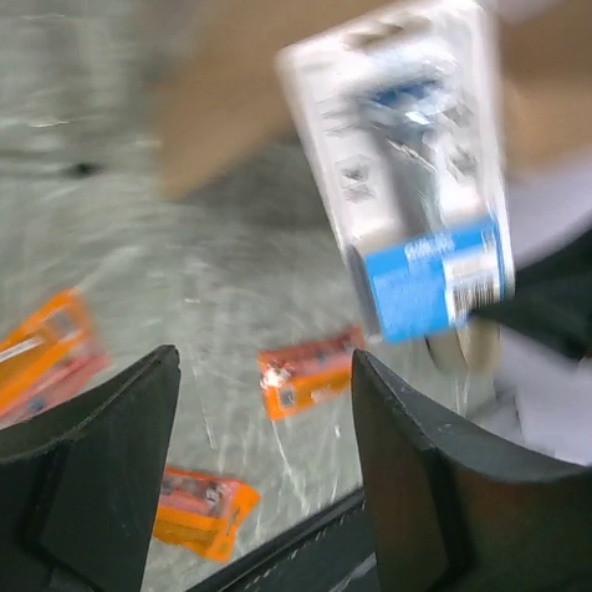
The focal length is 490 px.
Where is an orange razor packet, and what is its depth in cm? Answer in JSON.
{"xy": [202, 513], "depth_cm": 42.6}
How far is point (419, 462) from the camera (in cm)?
7.4
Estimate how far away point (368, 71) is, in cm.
25.2
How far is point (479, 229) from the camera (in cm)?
28.4
